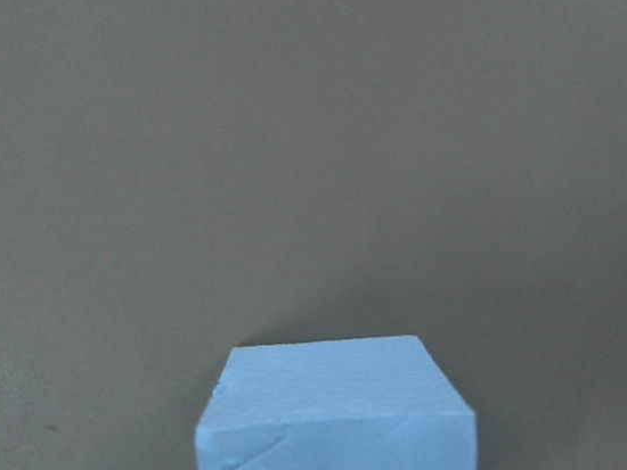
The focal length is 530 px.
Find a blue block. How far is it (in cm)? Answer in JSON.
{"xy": [356, 404], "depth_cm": 11.9}
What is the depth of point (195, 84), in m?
0.176
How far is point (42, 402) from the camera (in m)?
0.179
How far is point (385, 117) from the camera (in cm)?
17.4
